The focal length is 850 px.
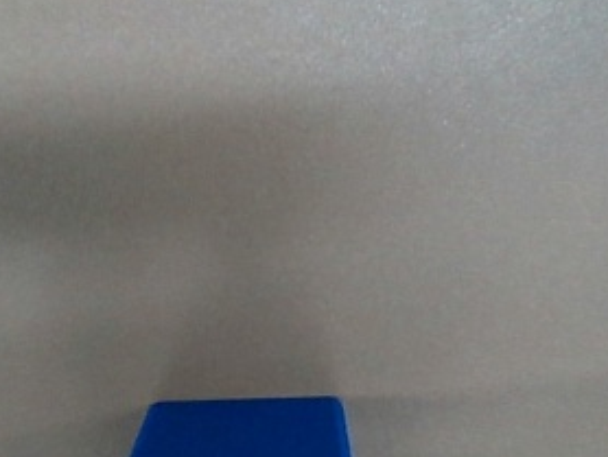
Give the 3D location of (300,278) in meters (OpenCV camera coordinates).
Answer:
(-0.001, 0.011, 0.188)

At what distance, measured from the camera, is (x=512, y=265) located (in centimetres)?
18.8

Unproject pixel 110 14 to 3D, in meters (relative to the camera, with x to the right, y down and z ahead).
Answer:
(-0.040, -0.044, 0.176)

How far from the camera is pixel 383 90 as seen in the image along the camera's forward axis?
0.181 meters

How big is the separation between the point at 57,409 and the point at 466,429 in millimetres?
95

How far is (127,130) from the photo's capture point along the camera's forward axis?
7.12 inches

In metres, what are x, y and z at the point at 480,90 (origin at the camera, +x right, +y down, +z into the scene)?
(0.037, -0.029, 0.181)

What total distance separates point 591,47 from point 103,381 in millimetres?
130

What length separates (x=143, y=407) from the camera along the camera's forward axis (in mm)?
193

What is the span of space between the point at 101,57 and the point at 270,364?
0.250 ft

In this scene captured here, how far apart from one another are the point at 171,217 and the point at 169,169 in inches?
0.41

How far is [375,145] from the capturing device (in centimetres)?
18.3

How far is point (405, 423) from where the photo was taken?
0.195m

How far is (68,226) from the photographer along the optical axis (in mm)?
184

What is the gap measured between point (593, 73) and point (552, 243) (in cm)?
3.7

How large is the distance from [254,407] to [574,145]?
0.298ft

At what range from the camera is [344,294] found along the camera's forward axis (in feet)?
0.619

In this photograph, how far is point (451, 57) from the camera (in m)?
0.180
